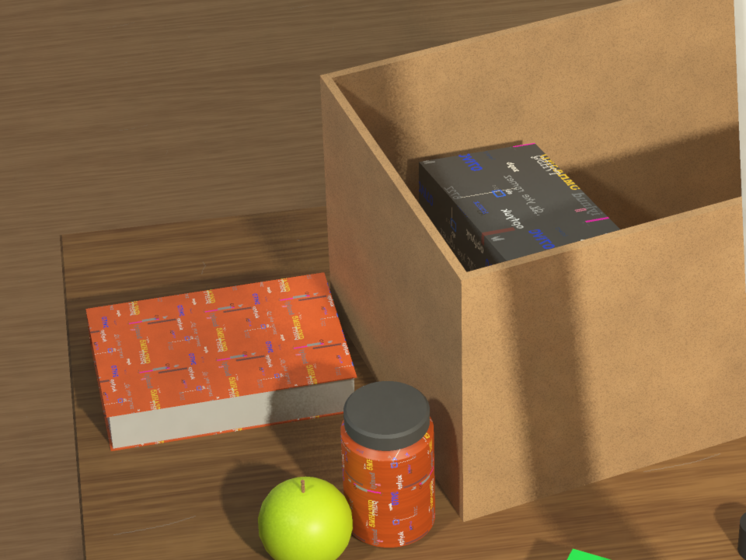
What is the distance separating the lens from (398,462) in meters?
1.727

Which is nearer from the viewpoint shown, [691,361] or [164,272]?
[691,361]

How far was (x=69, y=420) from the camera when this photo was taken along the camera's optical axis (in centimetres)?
282.1

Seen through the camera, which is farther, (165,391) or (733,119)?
(733,119)

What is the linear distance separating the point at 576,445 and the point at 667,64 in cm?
34.0

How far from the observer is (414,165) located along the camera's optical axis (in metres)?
1.930

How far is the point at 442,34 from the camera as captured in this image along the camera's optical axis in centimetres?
340.1

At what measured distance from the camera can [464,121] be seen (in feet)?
6.310

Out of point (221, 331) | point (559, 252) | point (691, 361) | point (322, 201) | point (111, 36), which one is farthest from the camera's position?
point (111, 36)

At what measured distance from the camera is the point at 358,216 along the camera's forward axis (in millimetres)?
1854

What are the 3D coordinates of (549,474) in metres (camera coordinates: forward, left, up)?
(1.807, -0.125, -0.138)

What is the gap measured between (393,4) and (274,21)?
165 millimetres

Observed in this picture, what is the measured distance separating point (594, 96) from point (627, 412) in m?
0.283

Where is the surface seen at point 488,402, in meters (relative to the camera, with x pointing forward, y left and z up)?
(1.741, -0.079, -0.084)

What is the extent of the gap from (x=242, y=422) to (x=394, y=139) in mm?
240

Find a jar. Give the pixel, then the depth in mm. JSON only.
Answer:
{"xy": [388, 463], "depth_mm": 1727}

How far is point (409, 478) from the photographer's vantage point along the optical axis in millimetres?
1740

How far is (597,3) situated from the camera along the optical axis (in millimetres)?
3449
